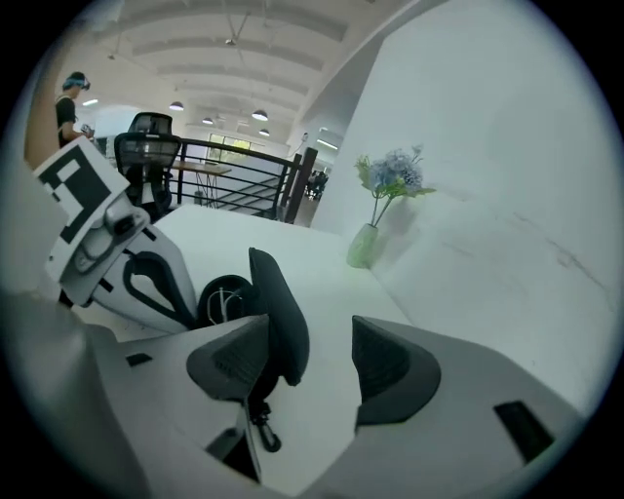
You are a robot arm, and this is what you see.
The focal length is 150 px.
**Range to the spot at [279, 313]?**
approx. 4.0 inches

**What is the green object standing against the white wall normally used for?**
Holding flowers.

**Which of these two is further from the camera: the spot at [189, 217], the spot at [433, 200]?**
the spot at [189, 217]

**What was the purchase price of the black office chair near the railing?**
The photo cannot show its price.

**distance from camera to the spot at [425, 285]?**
approx. 10.3 inches

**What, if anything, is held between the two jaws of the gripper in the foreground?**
Nothing is visible between them; a dark case lies beside the left jaw.

